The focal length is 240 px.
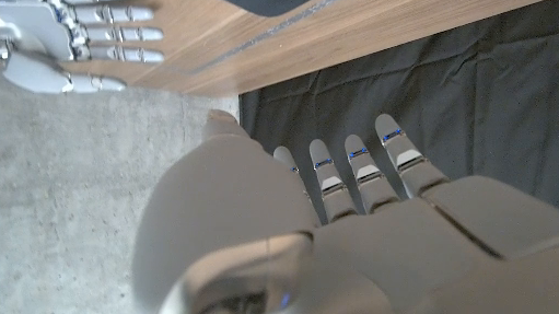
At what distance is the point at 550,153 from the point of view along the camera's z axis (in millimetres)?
379

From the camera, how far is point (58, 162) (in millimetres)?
626

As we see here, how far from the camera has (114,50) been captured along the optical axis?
1.318 feet

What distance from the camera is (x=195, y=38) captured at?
1.482ft

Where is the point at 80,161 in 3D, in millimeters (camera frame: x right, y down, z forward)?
(-494, 10, 649)

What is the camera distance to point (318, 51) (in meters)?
0.535

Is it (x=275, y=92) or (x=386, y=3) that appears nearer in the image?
(x=386, y=3)

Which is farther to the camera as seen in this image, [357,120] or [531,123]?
[357,120]

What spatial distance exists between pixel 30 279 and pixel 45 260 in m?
0.039

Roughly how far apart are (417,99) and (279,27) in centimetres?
32.6

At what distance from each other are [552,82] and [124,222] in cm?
97.1

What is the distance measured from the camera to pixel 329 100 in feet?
2.142

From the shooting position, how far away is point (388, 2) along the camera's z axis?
37.6cm

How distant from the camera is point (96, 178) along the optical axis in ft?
2.183

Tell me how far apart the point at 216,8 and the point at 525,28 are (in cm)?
53.7

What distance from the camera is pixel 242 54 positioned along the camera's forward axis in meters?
0.525

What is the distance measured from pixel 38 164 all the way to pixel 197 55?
0.445m

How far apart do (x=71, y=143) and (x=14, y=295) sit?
1.043 ft

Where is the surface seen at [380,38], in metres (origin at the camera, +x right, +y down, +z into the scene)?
(0.211, -0.227, 0.494)

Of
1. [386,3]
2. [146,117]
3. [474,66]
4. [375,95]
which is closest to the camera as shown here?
[386,3]

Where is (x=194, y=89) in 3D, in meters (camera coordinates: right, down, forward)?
(-0.257, -0.190, 0.767)

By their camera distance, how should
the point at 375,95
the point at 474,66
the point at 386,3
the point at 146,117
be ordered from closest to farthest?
1. the point at 386,3
2. the point at 474,66
3. the point at 375,95
4. the point at 146,117
